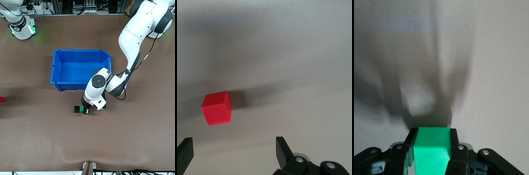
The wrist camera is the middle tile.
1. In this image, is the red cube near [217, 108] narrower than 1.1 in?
no
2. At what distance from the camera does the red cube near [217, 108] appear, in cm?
19.5 cm
